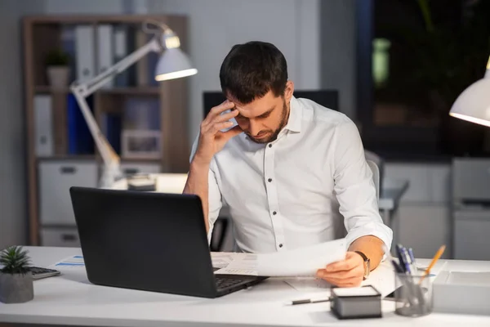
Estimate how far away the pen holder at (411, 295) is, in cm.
279.9
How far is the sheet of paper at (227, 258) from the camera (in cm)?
345.4
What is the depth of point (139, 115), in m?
7.70
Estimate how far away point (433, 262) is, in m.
3.02
